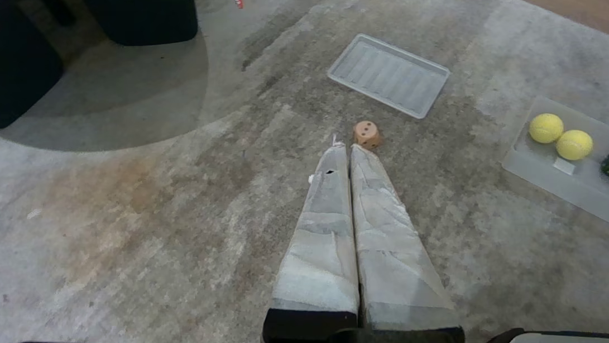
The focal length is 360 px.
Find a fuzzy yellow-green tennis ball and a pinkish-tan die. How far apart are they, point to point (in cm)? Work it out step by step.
Fuzzy yellow-green tennis ball: pixel (547, 124), depth ≈ 79.5 cm
Pinkish-tan die: pixel (368, 138), depth ≈ 79.1 cm
Difference in the image plane ≈ 40.0 cm
Depth difference = 79.5 - 79.1 = 0.4 cm
Straight-line distance = sqrt(difference in the image plane^2 + depth difference^2) = sqrt(40.0^2 + 0.4^2) = 40.0 cm
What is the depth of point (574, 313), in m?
0.67
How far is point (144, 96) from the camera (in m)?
0.91
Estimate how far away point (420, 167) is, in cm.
81.0
